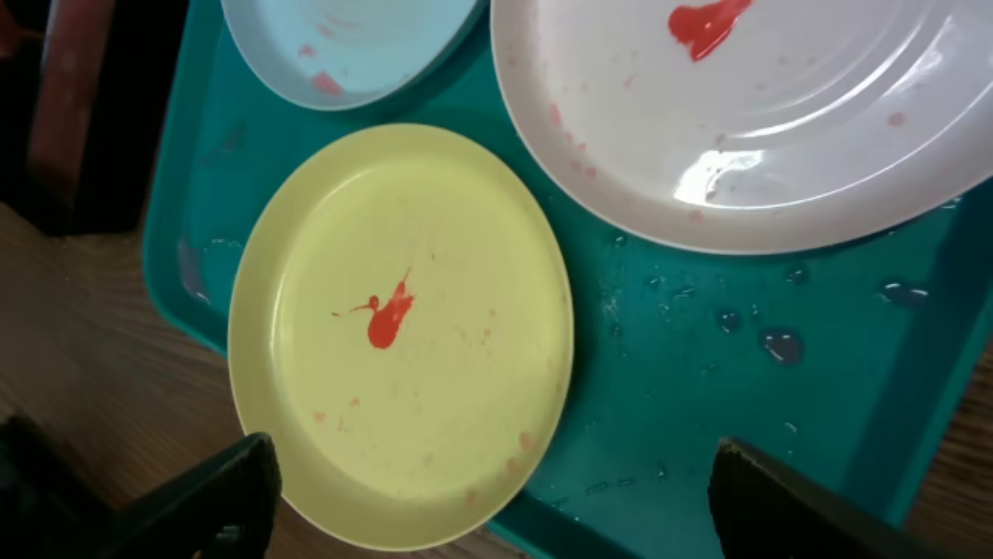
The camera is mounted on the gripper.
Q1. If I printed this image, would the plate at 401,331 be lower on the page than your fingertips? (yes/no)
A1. no

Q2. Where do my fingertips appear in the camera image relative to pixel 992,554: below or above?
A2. above

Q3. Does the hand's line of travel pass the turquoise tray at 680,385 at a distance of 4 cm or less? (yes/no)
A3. no

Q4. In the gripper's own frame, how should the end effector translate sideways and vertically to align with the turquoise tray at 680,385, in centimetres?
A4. 7.1 right, 4.6 down

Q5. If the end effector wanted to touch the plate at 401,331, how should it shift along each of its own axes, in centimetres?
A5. 4.4 left, 5.1 down, 13.4 forward

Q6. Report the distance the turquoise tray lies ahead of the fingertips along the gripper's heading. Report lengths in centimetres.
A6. 8.5

